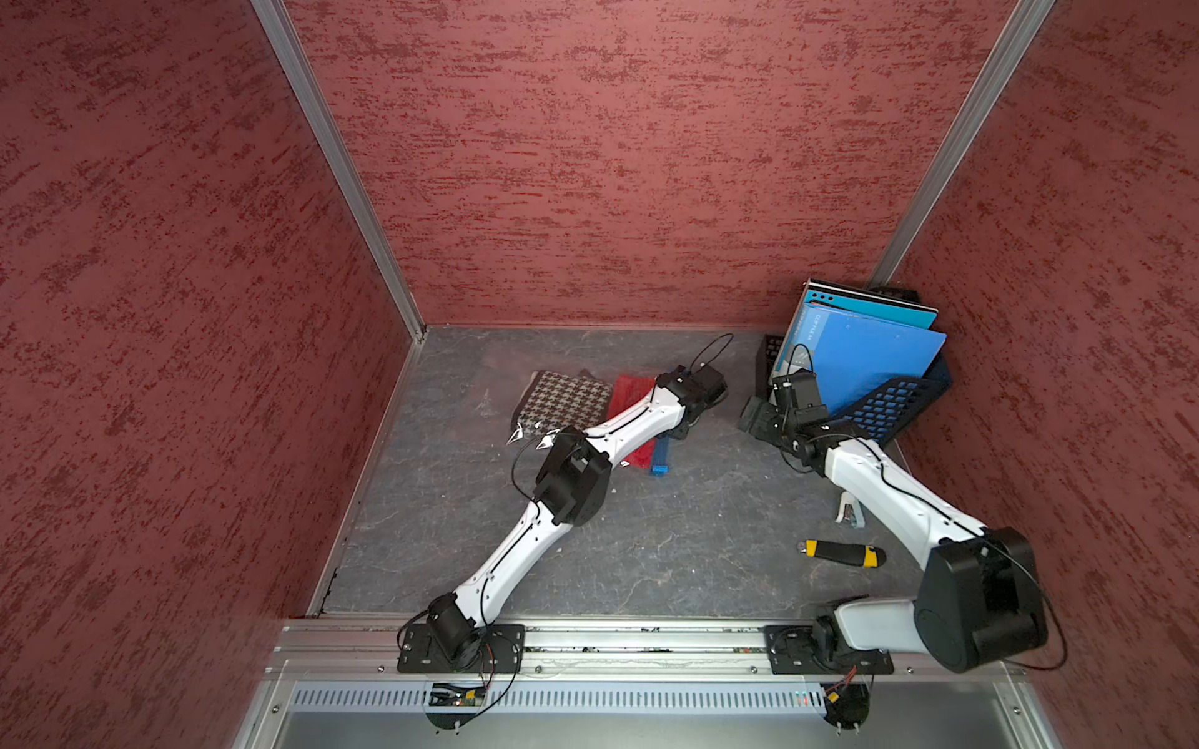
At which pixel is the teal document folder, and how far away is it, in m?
(817, 294), 0.876 m
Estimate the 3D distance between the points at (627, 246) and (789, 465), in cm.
59.3
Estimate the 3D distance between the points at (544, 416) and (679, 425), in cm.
34.8
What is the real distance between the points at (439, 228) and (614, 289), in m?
0.433
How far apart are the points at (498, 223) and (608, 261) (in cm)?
26.6
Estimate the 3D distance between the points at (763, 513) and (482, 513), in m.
0.564
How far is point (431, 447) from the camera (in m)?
0.996
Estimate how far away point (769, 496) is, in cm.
93.7
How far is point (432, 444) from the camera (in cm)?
100.5
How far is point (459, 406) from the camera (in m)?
1.074
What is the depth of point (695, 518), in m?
0.905
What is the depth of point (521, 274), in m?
1.124
